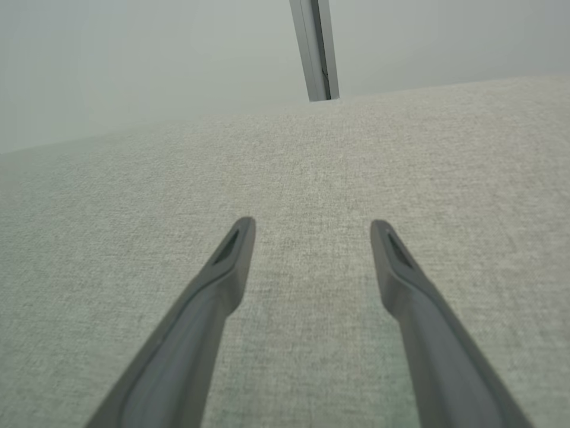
Q: At what distance from the camera does the point at x=195, y=400 appear? Use inches. Just the number.
A: 2.5
Q: At what distance from the camera does the slanted metal post near x=315, y=47 appear? Use inches. Just the number.
A: 21.2
Q: At what distance from the camera does the point at x=332, y=312 appear? Use inches. Just the number.
A: 4.5
Q: At what distance from the camera does the point at x=418, y=30 appear? Use inches. Just the number.
A: 18.5
Q: At what distance from the camera does the point at x=69, y=210 appear? Use inches. Just the number.
A: 9.0
Q: At what distance from the camera does the point at x=269, y=63 appear? Use inches. Just the number.
A: 22.4
Q: How far is the point at x=332, y=175 from me, looking through this camera? Use inches. Just the number.
A: 7.2
